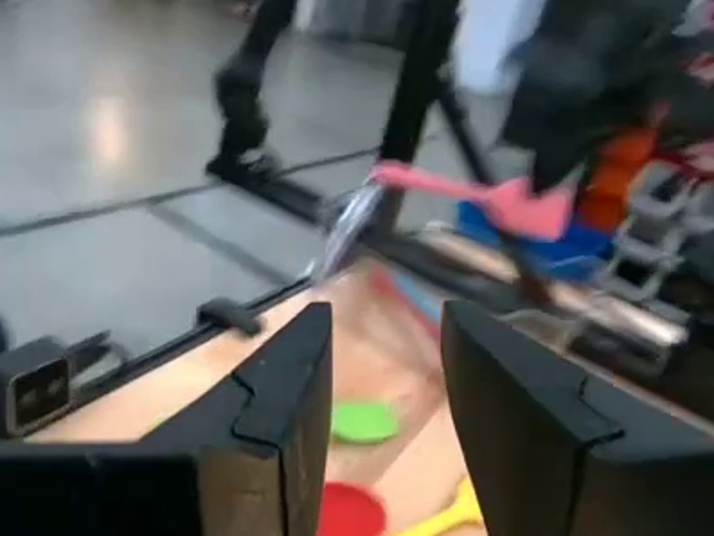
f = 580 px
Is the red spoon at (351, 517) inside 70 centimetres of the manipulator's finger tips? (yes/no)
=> Yes
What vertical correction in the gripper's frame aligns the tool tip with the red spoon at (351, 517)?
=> Down: 23.3 centimetres
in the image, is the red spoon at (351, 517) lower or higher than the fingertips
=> Lower
